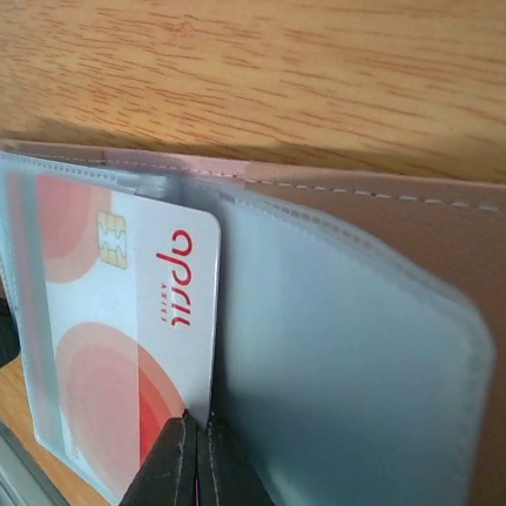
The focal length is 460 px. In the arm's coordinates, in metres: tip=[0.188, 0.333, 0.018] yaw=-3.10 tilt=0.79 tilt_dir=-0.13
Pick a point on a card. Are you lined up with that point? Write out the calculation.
Card: pixel (130, 261)
Going straight down, the gripper lands at: (225, 423)
Error right in the picture ≈ -0.014 m
Error up in the picture ≈ 0.037 m
Picture right, in the arm's axes = (cos(yaw), sin(yaw)) = (cos(-3.10), sin(-3.10)) = (-0.999, -0.042)
Picture up, in the arm's axes = (-sin(yaw), cos(yaw)) = (0.042, -0.999)
Move = error right × picture right + error up × picture up = -0.014 × (-0.999, -0.042) + 0.037 × (0.042, -0.999) = (0.016, -0.036) m
Goal = tip + move = (0.188, 0.333) + (0.016, -0.036) = (0.204, 0.297) m
Distance to move = √(0.016² + (-0.036)²) = 0.039 m
Lined up (within 0.02 m)? 0.039 ≥ 0.02, so no
